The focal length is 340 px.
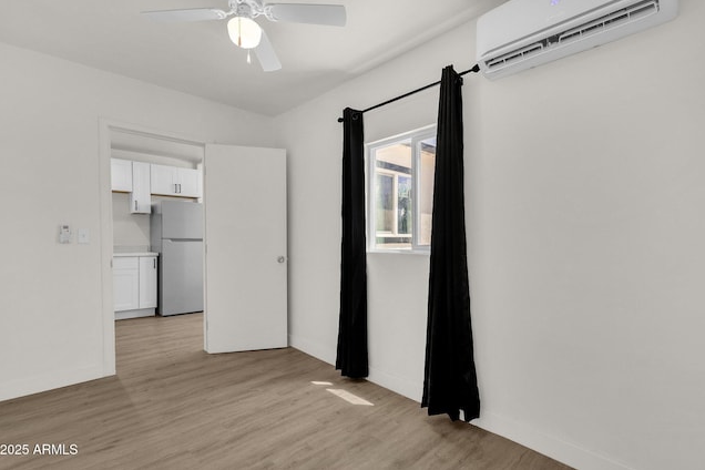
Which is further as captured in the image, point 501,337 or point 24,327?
point 24,327

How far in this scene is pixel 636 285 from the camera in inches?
62.4

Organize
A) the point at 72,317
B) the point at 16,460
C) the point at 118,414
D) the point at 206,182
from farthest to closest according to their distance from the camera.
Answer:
the point at 206,182
the point at 72,317
the point at 118,414
the point at 16,460

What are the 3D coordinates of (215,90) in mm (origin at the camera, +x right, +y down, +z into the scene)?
(-1342, -1417, 3344)

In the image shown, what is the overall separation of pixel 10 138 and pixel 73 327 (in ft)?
4.98

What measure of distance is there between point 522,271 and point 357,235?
132 centimetres

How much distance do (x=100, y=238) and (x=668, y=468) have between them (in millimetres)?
3938

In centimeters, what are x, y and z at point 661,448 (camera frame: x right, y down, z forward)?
(138, 95, 153)

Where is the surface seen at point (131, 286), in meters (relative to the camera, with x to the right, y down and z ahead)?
(-3.24, 0.76, 5.00)

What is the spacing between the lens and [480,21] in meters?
1.92

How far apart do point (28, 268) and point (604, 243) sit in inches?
150

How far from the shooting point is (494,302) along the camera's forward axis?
2.08 meters

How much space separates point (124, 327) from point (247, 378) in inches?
107

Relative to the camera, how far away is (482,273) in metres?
2.14

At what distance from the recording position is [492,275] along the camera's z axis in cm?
210

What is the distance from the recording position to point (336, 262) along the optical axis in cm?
324

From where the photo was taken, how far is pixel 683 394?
147 centimetres

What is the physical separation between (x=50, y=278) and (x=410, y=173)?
295 centimetres

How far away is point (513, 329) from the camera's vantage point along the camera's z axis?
6.56 feet

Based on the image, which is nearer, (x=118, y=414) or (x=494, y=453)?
(x=494, y=453)

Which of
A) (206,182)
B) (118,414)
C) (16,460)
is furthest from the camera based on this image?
(206,182)

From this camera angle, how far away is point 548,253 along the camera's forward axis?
1.87 metres

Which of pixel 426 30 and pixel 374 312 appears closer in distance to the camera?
pixel 426 30
